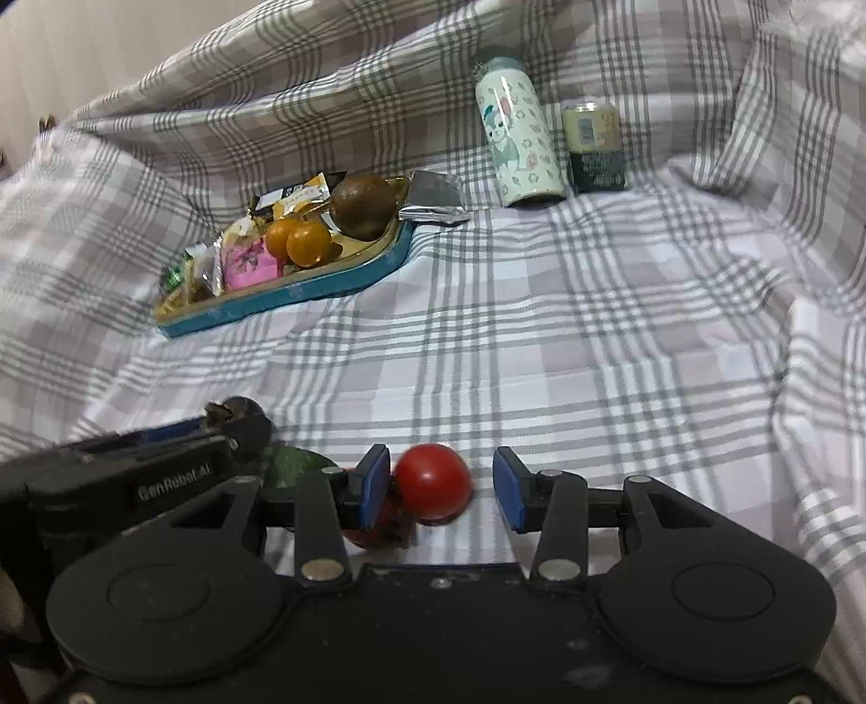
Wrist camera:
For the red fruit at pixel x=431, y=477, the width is 31 mm.
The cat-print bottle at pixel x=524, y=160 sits 346 mm from the camera.
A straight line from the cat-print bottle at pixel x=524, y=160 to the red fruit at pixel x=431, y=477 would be 309 mm long.
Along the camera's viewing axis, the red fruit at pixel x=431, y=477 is 161 mm out.
